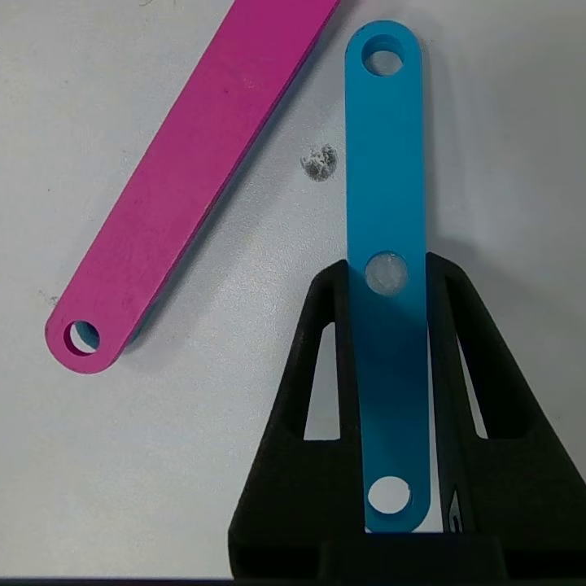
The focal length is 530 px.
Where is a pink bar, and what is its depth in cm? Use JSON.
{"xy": [270, 29], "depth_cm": 12.0}
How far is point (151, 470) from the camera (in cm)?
15.2
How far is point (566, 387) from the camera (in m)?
0.140
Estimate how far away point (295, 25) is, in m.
0.120
